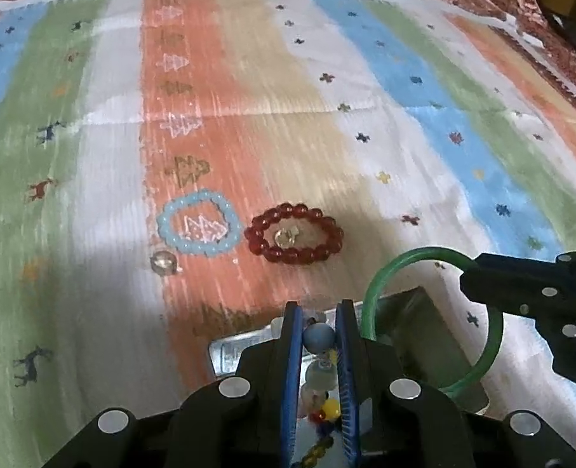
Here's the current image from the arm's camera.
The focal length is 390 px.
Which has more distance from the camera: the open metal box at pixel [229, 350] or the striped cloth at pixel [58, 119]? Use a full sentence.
Seen from the camera, of the striped cloth at pixel [58, 119] and the open metal box at pixel [229, 350] the further one is the striped cloth.
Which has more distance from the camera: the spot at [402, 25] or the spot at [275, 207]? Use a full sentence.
Seen from the camera, of the spot at [275, 207] and the spot at [402, 25] the further one is the spot at [402, 25].
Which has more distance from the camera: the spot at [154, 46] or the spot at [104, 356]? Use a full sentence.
Seen from the camera, of the spot at [104, 356] and the spot at [154, 46] the further one is the spot at [154, 46].
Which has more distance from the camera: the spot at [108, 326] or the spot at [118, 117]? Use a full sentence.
Seen from the camera, of the spot at [118, 117] and the spot at [108, 326] the further one is the spot at [118, 117].
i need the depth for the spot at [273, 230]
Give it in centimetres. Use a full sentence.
In this image, the depth of the spot at [273, 230] is roughly 32.8 cm.
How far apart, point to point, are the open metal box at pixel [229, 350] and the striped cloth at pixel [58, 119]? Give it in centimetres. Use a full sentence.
As the crow flies, the open metal box at pixel [229, 350] to the striped cloth at pixel [58, 119] is 32.7 cm.
